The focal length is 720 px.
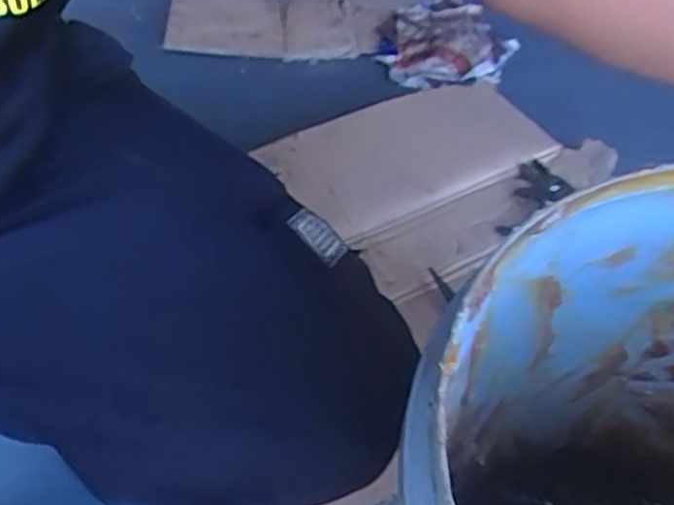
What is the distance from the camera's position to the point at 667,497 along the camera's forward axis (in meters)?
0.56

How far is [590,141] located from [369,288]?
20.54 inches

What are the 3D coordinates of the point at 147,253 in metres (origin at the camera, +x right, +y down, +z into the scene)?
(-0.113, 0.001, 0.431)

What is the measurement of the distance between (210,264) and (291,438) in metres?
0.11

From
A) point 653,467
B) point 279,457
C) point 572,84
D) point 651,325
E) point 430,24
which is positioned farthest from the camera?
point 430,24

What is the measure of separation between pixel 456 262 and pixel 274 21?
1.713ft

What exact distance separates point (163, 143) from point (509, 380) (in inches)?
10.51

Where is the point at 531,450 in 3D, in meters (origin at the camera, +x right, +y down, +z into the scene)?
(0.151, 0.153, 0.565)

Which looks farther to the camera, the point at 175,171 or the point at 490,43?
the point at 490,43

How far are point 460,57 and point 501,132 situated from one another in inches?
6.11

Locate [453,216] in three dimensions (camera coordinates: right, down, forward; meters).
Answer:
(0.137, -0.042, 0.854)

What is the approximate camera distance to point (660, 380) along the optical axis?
49.7 cm

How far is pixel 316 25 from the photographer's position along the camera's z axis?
1103mm

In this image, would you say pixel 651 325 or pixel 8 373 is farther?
pixel 651 325

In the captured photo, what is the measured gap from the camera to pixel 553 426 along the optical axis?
0.55 meters

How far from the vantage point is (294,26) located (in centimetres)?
109.9

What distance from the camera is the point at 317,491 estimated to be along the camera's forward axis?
1.342ft

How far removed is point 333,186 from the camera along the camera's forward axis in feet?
2.84

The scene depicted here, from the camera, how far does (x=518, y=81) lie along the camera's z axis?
1041 mm

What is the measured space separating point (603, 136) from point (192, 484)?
68.9 cm

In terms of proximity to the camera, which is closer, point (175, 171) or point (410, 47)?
point (175, 171)

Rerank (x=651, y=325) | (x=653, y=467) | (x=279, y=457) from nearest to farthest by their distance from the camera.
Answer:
(x=279, y=457) < (x=651, y=325) < (x=653, y=467)

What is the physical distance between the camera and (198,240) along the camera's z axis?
0.43 meters
